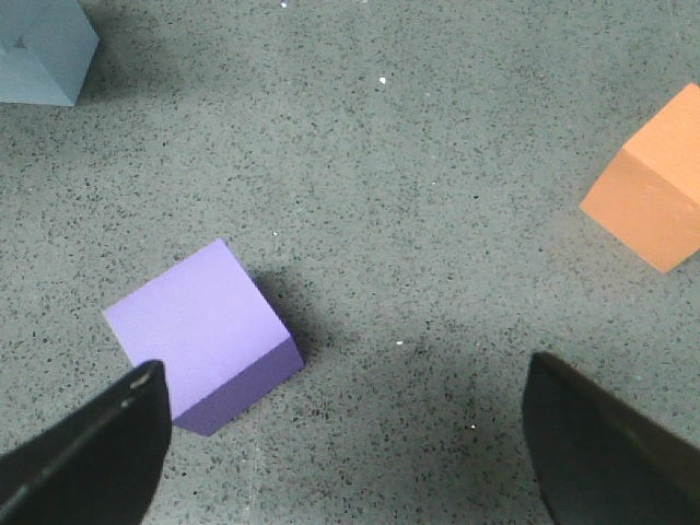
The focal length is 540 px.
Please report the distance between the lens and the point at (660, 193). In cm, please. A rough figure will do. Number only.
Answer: 27
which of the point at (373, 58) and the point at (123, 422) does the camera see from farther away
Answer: point at (373, 58)
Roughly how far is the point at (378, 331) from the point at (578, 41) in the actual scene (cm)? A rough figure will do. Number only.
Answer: 25
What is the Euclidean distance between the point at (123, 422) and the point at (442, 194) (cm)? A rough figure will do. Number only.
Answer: 26
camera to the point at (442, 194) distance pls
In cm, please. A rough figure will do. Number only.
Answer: 33
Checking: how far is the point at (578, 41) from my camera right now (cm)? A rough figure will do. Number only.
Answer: 37
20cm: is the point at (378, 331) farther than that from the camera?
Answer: Yes
